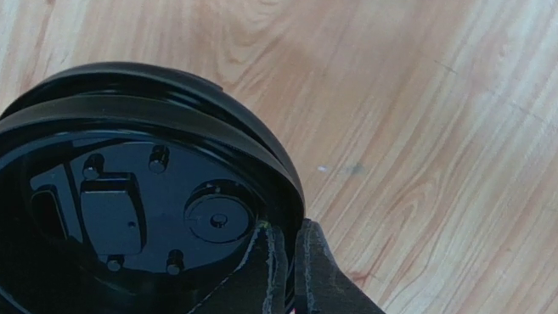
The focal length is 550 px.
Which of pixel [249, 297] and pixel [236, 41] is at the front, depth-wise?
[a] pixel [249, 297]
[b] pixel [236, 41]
[a] pixel [249, 297]
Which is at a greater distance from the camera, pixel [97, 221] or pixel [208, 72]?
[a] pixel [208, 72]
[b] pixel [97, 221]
[a] pixel [208, 72]
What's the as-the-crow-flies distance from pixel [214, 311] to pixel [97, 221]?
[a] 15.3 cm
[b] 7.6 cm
[b] 7.6 cm
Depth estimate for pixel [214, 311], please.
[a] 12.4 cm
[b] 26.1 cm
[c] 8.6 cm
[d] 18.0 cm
[c] 8.6 cm
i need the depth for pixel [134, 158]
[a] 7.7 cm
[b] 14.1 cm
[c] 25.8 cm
[b] 14.1 cm
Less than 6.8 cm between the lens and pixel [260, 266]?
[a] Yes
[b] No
[b] No
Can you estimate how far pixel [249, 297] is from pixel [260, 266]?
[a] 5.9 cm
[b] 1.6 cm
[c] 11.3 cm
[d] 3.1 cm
[b] 1.6 cm
